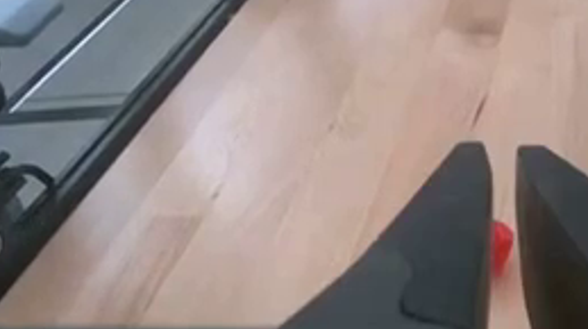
- How far away does the spot at pixel (x=357, y=246) sit from the point where this was shot (inches)?
- Roughly 14.2 inches.
- For my depth test, please say which of the spot at pixel (x=391, y=5) and the spot at pixel (x=584, y=291) is the farther object.
- The spot at pixel (x=391, y=5).
- what depth is the spot at pixel (x=525, y=12) at
I need it in inches.
- Roughly 18.8 inches.
- Estimate the camera's range to the spot at pixel (x=507, y=287). I need it in inches.
- Roughly 12.2 inches.
- what depth is the spot at pixel (x=230, y=139) at
I need it in inches.
- Roughly 18.6 inches.
- What's the depth of the spot at pixel (x=582, y=218) in this frame (inches)?
- Roughly 3.0 inches.
